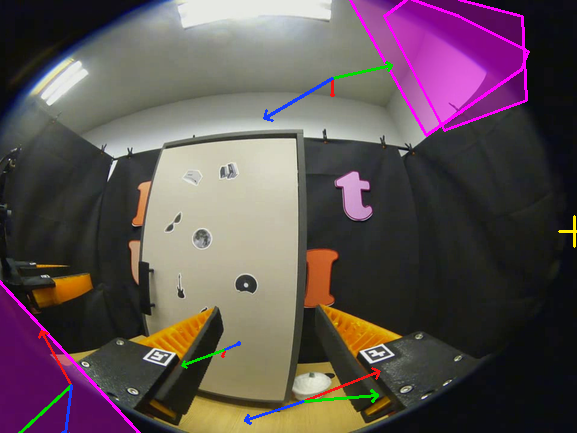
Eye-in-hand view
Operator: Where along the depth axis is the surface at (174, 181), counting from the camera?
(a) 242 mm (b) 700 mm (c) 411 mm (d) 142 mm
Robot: c
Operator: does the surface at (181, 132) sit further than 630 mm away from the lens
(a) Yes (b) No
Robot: a
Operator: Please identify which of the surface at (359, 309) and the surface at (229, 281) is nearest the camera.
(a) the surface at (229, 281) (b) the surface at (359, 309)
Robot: a
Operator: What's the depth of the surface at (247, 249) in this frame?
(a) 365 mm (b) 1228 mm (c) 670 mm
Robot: a
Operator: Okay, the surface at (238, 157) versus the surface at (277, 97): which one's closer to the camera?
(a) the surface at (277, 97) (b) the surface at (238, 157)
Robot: b
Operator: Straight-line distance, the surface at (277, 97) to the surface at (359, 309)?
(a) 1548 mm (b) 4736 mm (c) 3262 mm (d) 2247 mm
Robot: d
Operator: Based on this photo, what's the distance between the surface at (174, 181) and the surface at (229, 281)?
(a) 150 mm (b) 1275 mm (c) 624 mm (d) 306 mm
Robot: d
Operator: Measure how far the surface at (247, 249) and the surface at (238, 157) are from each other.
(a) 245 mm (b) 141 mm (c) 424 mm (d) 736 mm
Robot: a
